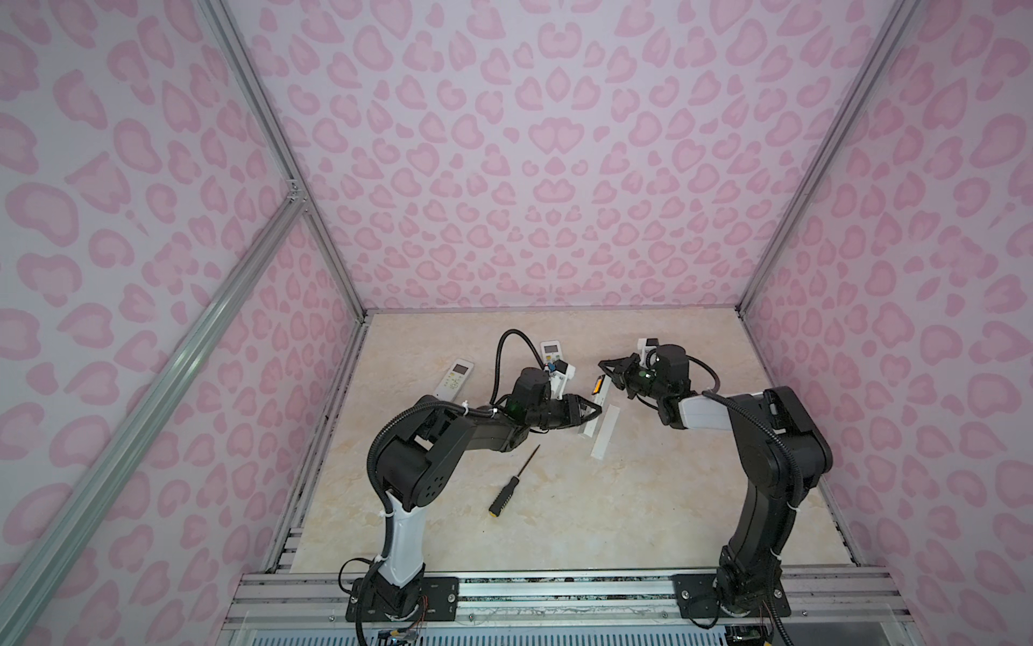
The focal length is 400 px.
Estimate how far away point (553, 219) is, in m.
1.040
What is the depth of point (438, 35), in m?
0.750
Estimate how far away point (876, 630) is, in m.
0.726
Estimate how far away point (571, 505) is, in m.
0.865
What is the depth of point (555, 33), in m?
0.752
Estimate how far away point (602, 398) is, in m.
0.911
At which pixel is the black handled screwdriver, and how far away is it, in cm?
(504, 497), 85.4 cm
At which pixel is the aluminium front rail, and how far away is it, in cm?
(260, 601), 75.8 cm
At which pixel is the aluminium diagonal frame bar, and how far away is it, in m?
(254, 257), 0.775 m
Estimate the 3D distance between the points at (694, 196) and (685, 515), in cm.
74.5
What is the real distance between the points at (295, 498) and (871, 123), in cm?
145.7
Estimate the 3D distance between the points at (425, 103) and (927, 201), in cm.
96.3
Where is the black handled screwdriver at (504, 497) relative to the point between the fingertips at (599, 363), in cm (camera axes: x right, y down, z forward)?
-22.3, 27.8, -12.8
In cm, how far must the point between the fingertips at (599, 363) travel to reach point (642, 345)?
10.9
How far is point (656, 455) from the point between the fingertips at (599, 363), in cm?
25.1
